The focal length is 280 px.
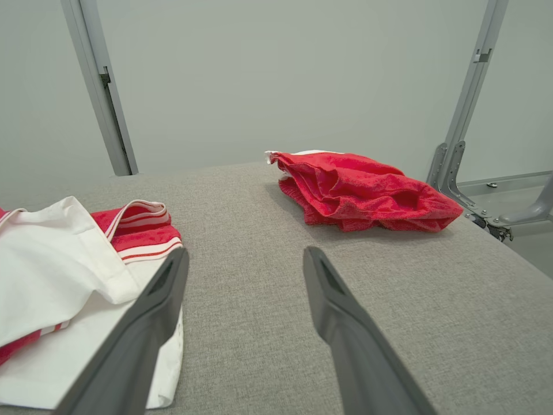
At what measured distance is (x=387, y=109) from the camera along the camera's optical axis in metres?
0.901

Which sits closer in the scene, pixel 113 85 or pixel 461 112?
pixel 113 85

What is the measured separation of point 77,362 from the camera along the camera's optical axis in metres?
0.159

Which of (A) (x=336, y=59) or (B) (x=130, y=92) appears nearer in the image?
(B) (x=130, y=92)

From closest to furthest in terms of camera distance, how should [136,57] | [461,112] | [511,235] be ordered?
[136,57] < [511,235] < [461,112]

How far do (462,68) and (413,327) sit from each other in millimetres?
956

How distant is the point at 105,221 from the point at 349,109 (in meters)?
0.771

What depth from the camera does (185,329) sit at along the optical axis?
0.190 m

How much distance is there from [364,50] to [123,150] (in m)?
0.693

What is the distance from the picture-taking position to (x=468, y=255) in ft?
0.949

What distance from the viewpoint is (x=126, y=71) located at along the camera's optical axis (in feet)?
2.152

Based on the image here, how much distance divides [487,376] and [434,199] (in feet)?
0.501

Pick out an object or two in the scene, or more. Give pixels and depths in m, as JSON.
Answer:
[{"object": "folded garment", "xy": [362, 193], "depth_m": 0.279}]

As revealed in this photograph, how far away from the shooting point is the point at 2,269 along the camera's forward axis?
6.95 inches

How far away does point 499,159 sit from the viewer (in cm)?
112.0

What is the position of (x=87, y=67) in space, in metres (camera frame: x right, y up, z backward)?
(-0.436, 0.328, -0.628)

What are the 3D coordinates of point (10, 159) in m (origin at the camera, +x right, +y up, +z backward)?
(-0.685, 0.127, -0.654)

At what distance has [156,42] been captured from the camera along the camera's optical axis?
25.61 inches
